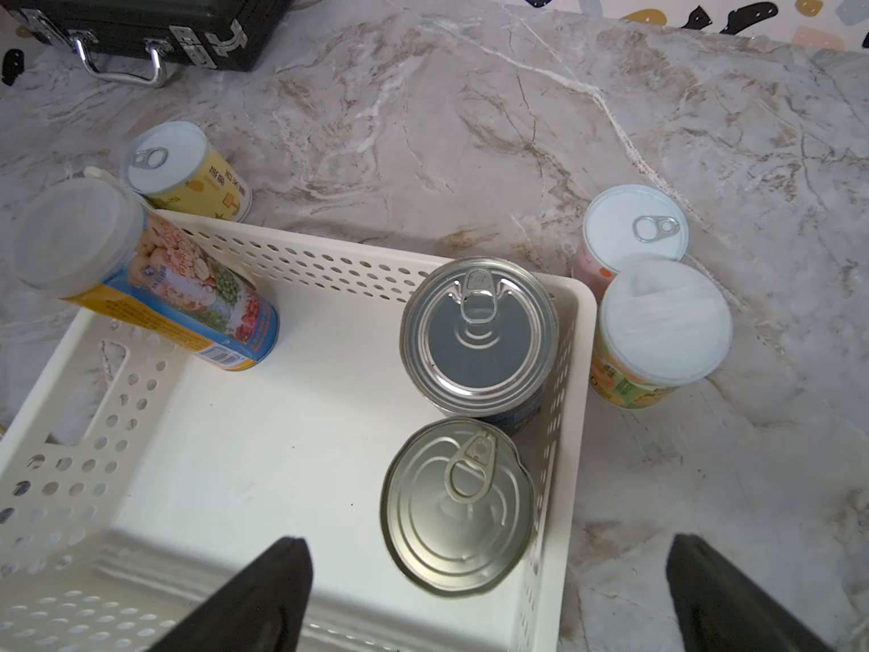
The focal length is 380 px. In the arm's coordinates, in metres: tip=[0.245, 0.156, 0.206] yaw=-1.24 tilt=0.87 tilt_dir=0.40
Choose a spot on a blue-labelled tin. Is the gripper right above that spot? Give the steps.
Blue-labelled tin: at (478, 330)
Spot straight below the gripper: (509, 537)
Gap right in the image ≈ -0.015 m
Gap up in the image ≈ 0.094 m
Image right, in the arm's axes = (cos(yaw), sin(yaw)) = (cos(-1.24), sin(-1.24)) = (0.325, -0.946)
Image up, in the arm's axes = (-sin(yaw), cos(yaw)) = (0.946, 0.325)
Move = gap right × image right + gap up × image up = -0.015 × (0.325, -0.946) + 0.094 × (0.946, 0.325) = (0.084, 0.045) m
New position = tip + move = (0.245, 0.156) + (0.084, 0.045) = (0.329, 0.201) m
Length of the move = √(0.084² + 0.045²) = 0.095 m
Lined up (within 0.02 m)? 0.095 ≥ 0.02, so no
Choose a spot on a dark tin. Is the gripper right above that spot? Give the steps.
Dark tin: at (455, 507)
Spot straight below the gripper: (509, 537)
Gap right in the image ≈ -0.025 m
Gap up in the image ≈ 0.011 m
Image right, in the arm's axes = (cos(yaw), sin(yaw)) = (cos(-1.24), sin(-1.24)) = (0.325, -0.946)
Image up, in the arm's axes = (-sin(yaw), cos(yaw)) = (0.946, 0.325)
Move = gap right × image right + gap up × image up = -0.025 × (0.325, -0.946) + 0.011 × (0.946, 0.325) = (0.002, 0.027) m
New position = tip + move = (0.245, 0.156) + (0.002, 0.027) = (0.247, 0.183) m
Length of the move = √(0.002² + 0.027²) = 0.027 m
Lined up (within 0.02 m)? 0.027 ≥ 0.02, so no
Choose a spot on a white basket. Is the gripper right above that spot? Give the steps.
White basket: at (568, 412)
Spot straight below the gripper: (509, 537)
Gap right in the image ≈ 0.033 m
Gap up in the image ≈ 0.059 m
Image right, in the arm's axes = (cos(yaw), sin(yaw)) = (cos(-1.24), sin(-1.24)) = (0.325, -0.946)
Image up, in the arm's axes = (-sin(yaw), cos(yaw)) = (0.946, 0.325)
Move = gap right × image right + gap up × image up = 0.033 × (0.325, -0.946) + 0.059 × (0.946, 0.325) = (0.067, -0.012) m
New position = tip + move = (0.245, 0.156) + (0.067, -0.012) = (0.312, 0.144) m
Length of the move = √(0.067² + (-0.012)²) = 0.068 m
Lined up (within 0.02 m)? 0.068 ≥ 0.02, so no
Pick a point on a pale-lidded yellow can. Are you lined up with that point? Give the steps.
Pale-lidded yellow can: at (149, 276)
Spot straight below the gripper: (509, 537)
Gap right in the image ≈ -0.202 m
Gap up in the image ≈ 0.122 m
Image right, in the arm's axes = (cos(yaw), sin(yaw)) = (cos(-1.24), sin(-1.24)) = (0.325, -0.946)
Image up, in the arm's axes = (-sin(yaw), cos(yaw)) = (0.946, 0.325)
Move = gap right × image right + gap up × image up = -0.202 × (0.325, -0.946) + 0.122 × (0.946, 0.325) = (0.050, 0.231) m
New position = tip + move = (0.245, 0.156) + (0.050, 0.231) = (0.295, 0.387) m
Length of the move = √(0.050² + 0.231²) = 0.236 m
Lined up (within 0.02 m)? 0.236 ≥ 0.02, so no
